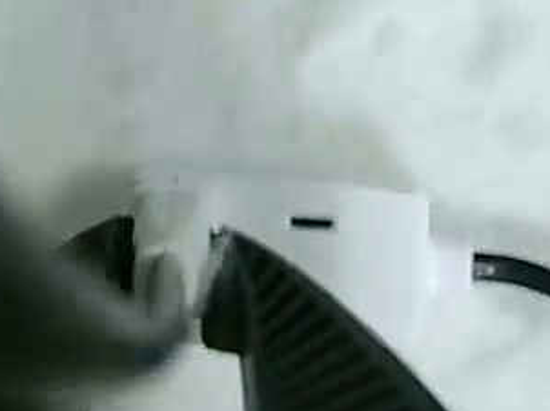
**If I'm looking through this camera, how far away is the spot at pixel (55, 211)?**
14.5 cm

**If I'm looking through this camera, how far away is the white connector at (330, 233)?**
13.8 cm

**If I'm looking through this camera, how far away is the spot at pixel (390, 60)?**
14.2 cm

